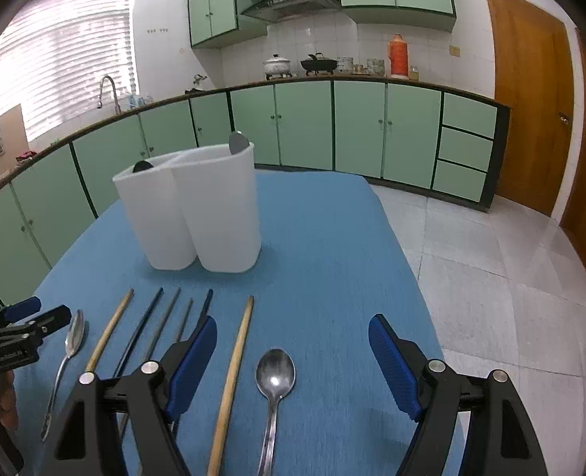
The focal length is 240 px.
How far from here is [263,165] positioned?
2.053 meters

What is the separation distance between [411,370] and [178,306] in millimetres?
213

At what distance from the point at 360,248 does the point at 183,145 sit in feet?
5.614

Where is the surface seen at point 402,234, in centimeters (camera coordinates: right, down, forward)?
(56.2, -2.2, 115.4)

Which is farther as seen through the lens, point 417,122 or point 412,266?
point 417,122

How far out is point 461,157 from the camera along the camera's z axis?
120.8 centimetres

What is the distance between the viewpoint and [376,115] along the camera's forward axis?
1.369 m

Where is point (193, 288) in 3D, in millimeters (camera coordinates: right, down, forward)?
(-103, 52, 232)

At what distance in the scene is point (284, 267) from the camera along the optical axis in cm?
25.2

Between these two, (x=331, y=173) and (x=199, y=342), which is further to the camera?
(x=331, y=173)

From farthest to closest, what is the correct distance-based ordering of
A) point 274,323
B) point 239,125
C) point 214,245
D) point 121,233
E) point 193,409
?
1. point 239,125
2. point 121,233
3. point 214,245
4. point 274,323
5. point 193,409

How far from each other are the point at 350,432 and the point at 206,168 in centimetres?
21.9

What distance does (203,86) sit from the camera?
2.020 metres

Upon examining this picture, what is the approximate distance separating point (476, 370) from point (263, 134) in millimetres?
2045

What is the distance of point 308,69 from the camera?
1579 millimetres

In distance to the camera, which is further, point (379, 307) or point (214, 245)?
point (214, 245)

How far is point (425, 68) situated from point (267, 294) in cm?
212.6

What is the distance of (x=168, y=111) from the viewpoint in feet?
4.425

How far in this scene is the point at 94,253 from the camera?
0.993 feet

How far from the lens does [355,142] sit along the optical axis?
1.552m

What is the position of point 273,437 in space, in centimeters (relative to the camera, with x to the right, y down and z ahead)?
(-1.2, 12.5, 11.3)

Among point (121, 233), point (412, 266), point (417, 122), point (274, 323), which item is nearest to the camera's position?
point (274, 323)

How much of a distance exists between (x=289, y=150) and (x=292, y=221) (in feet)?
5.475
